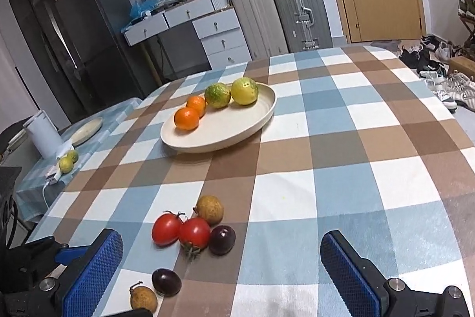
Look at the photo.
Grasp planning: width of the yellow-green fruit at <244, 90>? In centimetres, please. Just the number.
4.5
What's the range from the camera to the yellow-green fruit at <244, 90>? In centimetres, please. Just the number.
37.5
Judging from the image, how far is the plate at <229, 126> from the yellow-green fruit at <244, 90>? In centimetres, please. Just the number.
6.6
